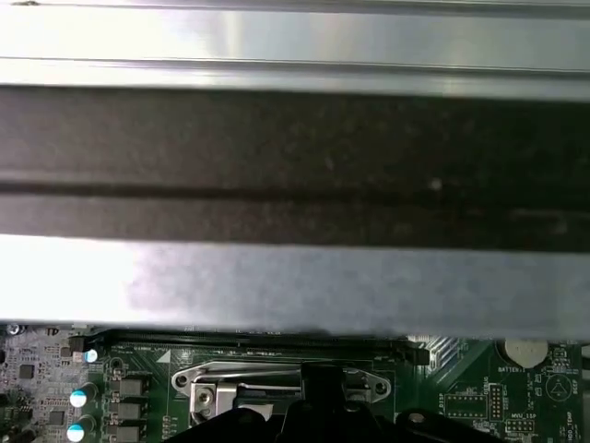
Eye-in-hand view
> Find the distance between point (x=115, y=354) and the camera.
17.4 cm, roughly.
> Find the distance between point (x=460, y=342) and the camera.
17.3 cm, roughly.
> Find the distance between point (x=58, y=367) and the camera.
17.3 cm, roughly.
